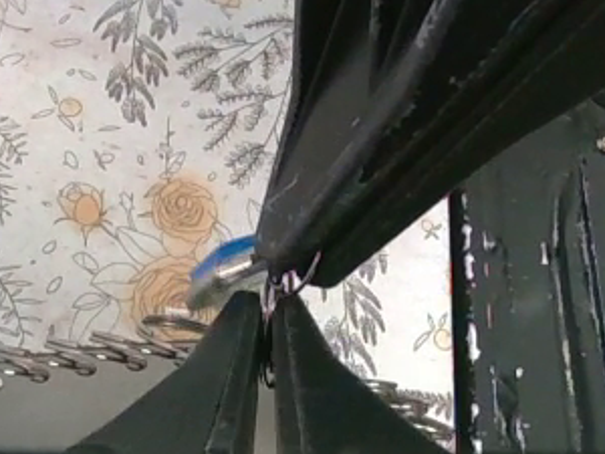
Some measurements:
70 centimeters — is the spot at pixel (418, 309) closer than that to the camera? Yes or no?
Yes
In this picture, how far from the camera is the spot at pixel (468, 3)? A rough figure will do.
9 centimeters
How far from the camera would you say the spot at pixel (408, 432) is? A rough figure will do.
8 centimeters
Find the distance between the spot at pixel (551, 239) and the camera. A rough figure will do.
35 centimeters
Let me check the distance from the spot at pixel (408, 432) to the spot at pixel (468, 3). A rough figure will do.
5 centimeters
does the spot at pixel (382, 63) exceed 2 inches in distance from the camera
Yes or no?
Yes
